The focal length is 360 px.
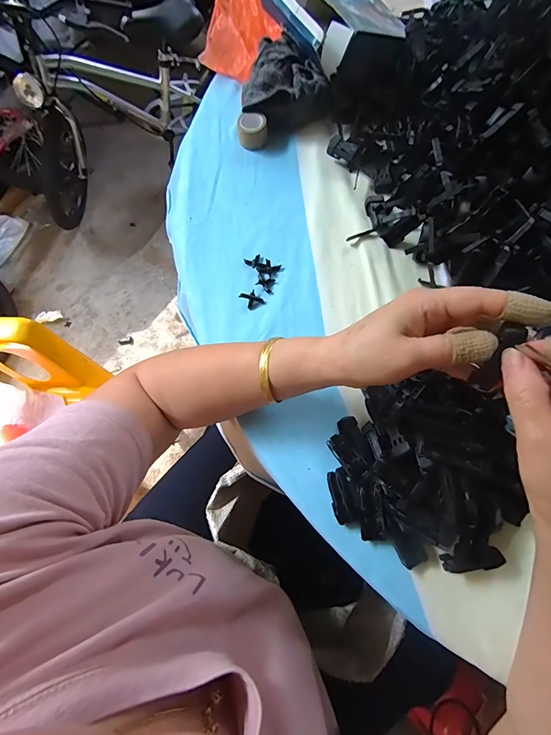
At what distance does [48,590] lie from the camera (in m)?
0.181

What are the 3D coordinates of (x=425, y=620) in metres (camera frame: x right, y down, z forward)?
(0.126, 0.211, 0.290)

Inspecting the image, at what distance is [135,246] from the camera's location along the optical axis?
1542mm

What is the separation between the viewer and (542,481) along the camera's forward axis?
0.630 ft

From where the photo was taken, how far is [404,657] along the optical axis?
492mm

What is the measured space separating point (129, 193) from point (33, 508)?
5.767ft

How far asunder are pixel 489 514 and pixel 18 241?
1.923m

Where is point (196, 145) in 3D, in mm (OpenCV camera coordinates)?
(-105, -298, 485)

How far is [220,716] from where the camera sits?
205mm

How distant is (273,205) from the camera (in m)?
0.442

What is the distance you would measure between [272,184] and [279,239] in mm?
87

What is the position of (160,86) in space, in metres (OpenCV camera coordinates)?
(-0.405, -0.993, 1.286)

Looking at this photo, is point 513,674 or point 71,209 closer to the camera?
point 513,674

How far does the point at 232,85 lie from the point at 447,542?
61.7 cm

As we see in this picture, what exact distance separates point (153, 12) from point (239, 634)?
1.505 meters

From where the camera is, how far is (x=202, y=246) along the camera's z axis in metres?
0.428

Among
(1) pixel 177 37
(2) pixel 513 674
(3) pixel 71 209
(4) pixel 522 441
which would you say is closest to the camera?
(4) pixel 522 441

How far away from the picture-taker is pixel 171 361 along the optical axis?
0.330m

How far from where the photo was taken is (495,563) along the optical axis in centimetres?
27.9

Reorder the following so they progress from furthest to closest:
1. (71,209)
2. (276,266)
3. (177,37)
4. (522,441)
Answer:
(71,209) → (177,37) → (276,266) → (522,441)

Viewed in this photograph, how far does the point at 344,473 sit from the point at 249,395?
11.5 cm

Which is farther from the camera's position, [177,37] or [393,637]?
[177,37]

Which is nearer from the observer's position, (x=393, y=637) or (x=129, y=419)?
(x=129, y=419)
